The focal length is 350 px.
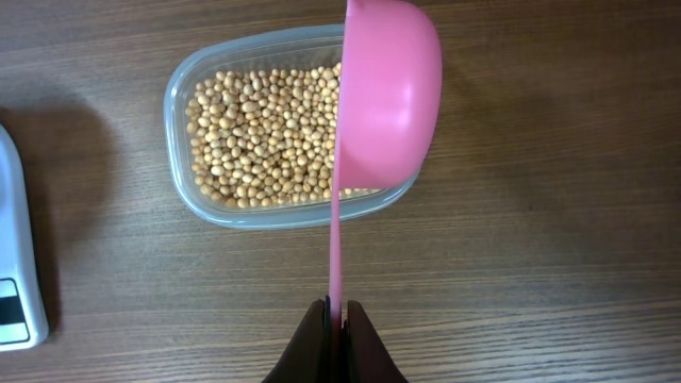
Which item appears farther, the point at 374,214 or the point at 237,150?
the point at 374,214

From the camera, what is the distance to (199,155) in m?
0.230

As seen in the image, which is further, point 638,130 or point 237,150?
point 638,130

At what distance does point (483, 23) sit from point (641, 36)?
0.124m

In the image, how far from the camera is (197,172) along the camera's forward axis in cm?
22.6

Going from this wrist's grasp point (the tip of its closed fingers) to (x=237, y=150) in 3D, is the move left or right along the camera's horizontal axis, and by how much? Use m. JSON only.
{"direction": "left", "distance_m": 0.066}

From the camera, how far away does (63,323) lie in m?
0.296

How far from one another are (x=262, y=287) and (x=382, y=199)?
139 mm

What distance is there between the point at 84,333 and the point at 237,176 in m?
0.212

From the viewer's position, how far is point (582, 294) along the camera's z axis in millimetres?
274

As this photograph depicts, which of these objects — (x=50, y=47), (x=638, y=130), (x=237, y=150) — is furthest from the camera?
(x=50, y=47)

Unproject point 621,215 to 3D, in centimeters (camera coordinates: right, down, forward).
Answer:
(22.8, 2.0, 27.3)

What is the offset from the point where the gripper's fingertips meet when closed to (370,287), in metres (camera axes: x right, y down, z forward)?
(0.028, 0.045, 0.188)

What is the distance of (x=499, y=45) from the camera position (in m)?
0.278

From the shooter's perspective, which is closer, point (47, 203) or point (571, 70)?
point (571, 70)

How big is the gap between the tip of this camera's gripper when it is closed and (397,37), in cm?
8.4

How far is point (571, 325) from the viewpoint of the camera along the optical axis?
27.5 centimetres

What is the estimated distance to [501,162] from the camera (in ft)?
0.911

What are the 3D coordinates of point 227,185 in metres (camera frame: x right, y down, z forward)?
(-0.075, -0.004, 0.235)

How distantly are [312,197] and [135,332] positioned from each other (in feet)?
0.665

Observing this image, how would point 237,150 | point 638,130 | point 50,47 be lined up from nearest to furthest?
point 237,150, point 638,130, point 50,47

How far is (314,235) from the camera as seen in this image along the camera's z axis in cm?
28.6

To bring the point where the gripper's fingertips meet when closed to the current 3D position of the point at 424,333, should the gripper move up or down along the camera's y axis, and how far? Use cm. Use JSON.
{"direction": "down", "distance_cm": 8.2}

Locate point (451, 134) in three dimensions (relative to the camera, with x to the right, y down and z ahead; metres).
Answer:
(0.093, -0.046, 0.280)

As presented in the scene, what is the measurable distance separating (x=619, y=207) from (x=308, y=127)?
255 mm

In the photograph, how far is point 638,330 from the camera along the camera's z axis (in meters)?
0.272

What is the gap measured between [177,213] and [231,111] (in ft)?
0.375
